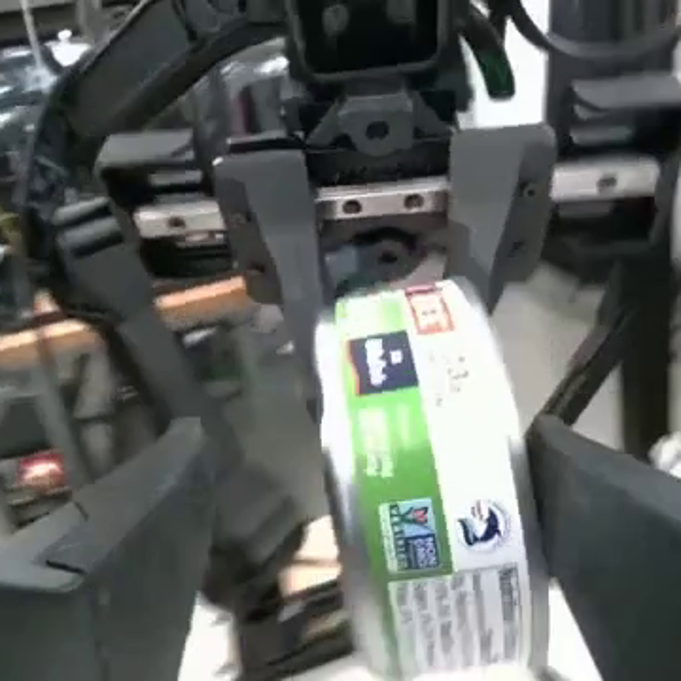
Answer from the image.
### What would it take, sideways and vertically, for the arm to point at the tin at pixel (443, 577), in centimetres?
right by 1.1, down by 1.4

